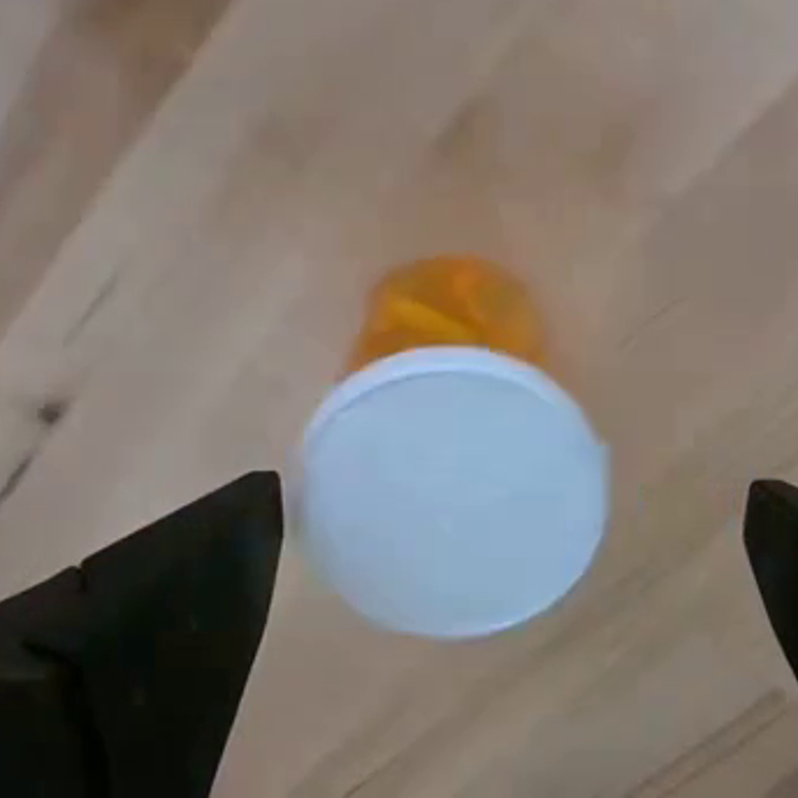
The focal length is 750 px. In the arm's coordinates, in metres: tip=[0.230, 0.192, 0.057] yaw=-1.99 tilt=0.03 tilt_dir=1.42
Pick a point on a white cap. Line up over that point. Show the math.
White cap: pixel (448, 488)
Going straight down, the gripper lands at: (526, 518)
Error right in the image: about -0.011 m
Error up in the image: about 0.008 m
Image right, in the arm's axes = (cos(yaw), sin(yaw)) = (cos(-1.99), sin(-1.99)) = (-0.407, -0.913)
Image up, in the arm's axes = (-sin(yaw), cos(yaw)) = (0.913, -0.407)
Move = error right * image right + error up * image up = -0.011 * (-0.407, -0.913) + 0.008 * (0.913, -0.407) = (0.012, 0.007) m
Goal = tip + move = (0.230, 0.192) + (0.012, 0.007) = (0.242, 0.199) m
Length of the move = sqrt(0.012^2 + 0.007^2) = 0.014 m
Lined up before the move (within 0.02 m)? 0.014 < 0.02, so yes
